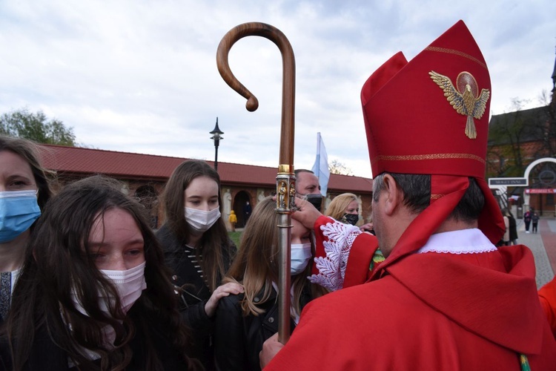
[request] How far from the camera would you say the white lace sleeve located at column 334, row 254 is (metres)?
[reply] roughly 1.155 metres
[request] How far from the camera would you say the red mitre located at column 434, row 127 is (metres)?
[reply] roughly 0.796 metres
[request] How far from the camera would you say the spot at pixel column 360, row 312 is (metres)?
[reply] roughly 0.690 metres
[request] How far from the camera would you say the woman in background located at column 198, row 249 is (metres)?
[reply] roughly 1.681 metres
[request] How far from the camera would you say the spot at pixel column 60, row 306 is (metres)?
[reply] roughly 0.957 metres
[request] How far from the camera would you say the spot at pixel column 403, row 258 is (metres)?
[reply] roughly 0.755 metres
